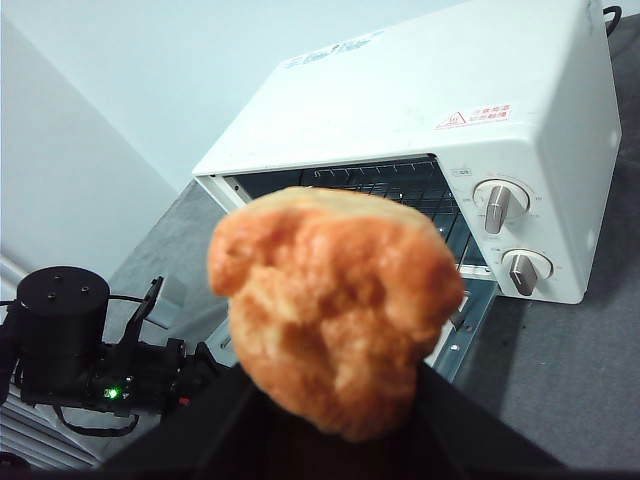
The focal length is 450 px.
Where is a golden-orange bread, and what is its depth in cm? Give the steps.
Location: (341, 280)
Opposite edges: (210, 245), (431, 350)
Span in pixels = sqrt((431 - 210)^2 + (350 - 245)^2) = 245 px
Real span ≈ 4.5 cm
Distance from the camera = focal length * real span / span in pixels = 450 * 4.5 / 245 = 8.3 cm
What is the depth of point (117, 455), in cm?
7.1
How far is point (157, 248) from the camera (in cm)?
89.1
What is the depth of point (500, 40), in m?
0.344
